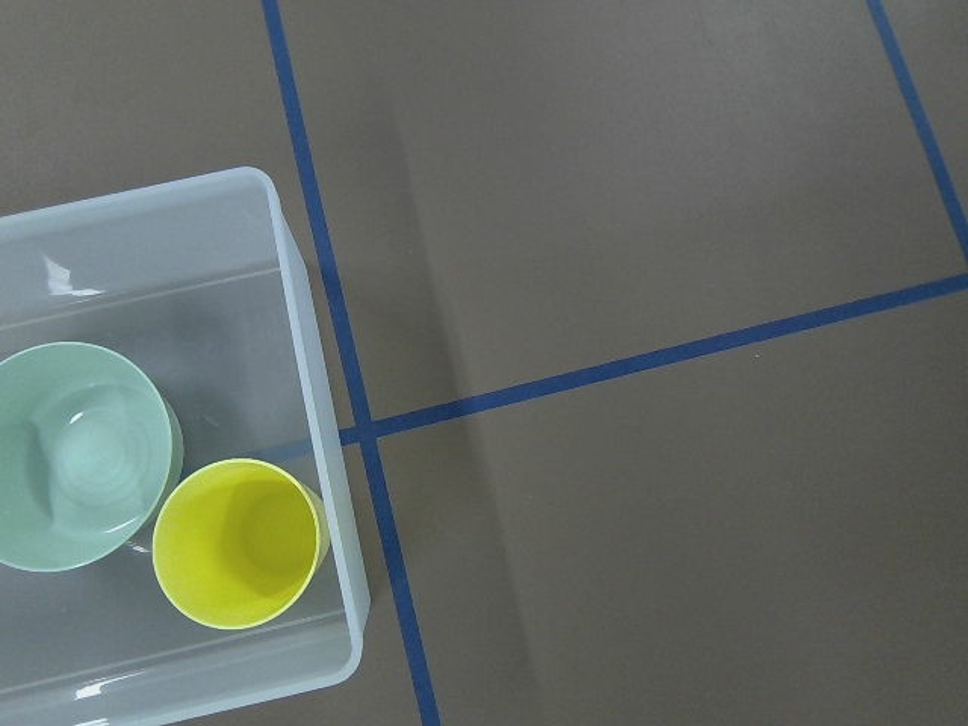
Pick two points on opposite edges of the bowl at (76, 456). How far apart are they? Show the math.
Physical span ≈ 11.8 cm
Opposite edges: (91, 345), (91, 561)
Apparent span = 561 - 345 = 216 px
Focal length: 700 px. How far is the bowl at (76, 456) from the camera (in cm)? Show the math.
Depth = focal length * physical span / apparent span = 700 * 11.8 / 216 = 38.2 cm
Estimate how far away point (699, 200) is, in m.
0.449
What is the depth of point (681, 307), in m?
0.437
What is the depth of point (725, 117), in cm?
45.9
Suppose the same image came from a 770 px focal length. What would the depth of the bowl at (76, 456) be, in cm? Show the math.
Depth = focal length * physical span / apparent span = 770 * 11.8 / 216 = 42.1 cm
